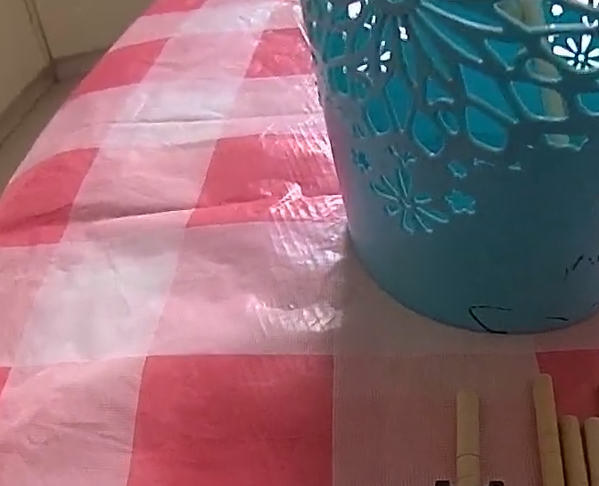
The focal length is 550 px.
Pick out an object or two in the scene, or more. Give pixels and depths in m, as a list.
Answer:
- single chopstick (468,432): 0.130 m
- teal cut-out basket (517,76): 0.088 m

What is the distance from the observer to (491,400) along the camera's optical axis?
0.443 ft

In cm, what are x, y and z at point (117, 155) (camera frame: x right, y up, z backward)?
(-8.5, 4.3, -24.3)

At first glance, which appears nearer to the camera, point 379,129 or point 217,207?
point 379,129

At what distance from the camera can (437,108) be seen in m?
0.102

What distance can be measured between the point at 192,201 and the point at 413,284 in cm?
9.9

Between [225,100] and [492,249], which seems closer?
[492,249]

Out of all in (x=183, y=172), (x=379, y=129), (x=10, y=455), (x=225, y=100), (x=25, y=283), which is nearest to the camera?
(x=379, y=129)

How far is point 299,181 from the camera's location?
21.0 cm

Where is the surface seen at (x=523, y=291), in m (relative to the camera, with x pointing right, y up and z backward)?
(0.058, -0.012, -0.133)

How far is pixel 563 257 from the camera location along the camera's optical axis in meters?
0.122

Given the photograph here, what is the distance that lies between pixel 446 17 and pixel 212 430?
11.5 cm

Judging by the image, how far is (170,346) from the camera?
0.539 feet

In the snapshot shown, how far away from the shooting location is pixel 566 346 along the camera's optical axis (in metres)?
0.142

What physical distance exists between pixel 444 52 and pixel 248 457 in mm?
106

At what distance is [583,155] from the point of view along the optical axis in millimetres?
97

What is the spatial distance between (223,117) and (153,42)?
0.404ft

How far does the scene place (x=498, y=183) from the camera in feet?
0.356
